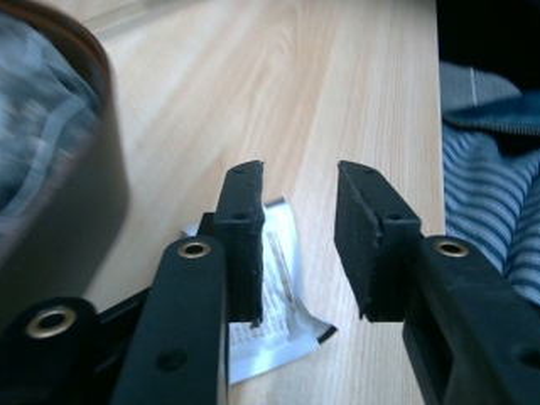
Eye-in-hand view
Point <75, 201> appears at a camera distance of 10.5 cm.
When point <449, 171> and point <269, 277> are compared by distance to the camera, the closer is point <269, 277>.
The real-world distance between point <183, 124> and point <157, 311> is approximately 14.5 cm.
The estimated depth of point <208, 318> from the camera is 5.9 cm.
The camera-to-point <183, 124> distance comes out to 19.0 cm.
